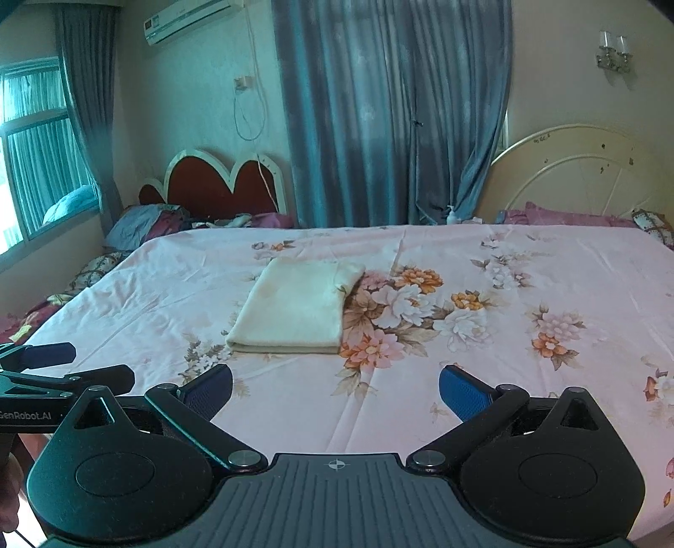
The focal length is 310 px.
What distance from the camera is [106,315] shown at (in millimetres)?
619

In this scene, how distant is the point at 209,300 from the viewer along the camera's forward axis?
63.5 cm

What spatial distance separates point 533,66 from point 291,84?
5.032 ft

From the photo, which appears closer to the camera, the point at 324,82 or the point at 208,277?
the point at 208,277

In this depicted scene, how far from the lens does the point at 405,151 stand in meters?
1.714

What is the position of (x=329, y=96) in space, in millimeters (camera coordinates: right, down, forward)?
(-49, -1177, 1639)

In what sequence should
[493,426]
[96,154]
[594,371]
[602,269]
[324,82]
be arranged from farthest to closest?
[96,154] > [324,82] > [602,269] > [594,371] > [493,426]

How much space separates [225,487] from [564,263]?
788 mm

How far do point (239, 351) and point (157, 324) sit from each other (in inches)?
9.24

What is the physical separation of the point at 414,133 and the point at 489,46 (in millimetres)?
779

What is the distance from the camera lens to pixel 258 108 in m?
1.825

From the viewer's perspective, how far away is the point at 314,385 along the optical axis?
0.397 meters

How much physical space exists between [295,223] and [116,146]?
1.851 metres

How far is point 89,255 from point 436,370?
9.084ft

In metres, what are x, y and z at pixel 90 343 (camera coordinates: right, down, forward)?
(-0.536, 0.113, 0.521)

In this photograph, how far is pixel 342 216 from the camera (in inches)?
79.03

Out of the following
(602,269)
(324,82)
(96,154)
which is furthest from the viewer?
(96,154)

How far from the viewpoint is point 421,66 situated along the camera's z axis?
1433 mm

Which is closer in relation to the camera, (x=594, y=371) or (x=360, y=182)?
(x=594, y=371)

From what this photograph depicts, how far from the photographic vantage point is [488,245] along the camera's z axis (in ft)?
2.360

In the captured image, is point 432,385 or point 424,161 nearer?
point 432,385

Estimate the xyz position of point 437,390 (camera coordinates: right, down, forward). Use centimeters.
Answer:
(12.4, 12.2, 36.2)

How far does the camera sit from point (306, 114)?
171.1 centimetres
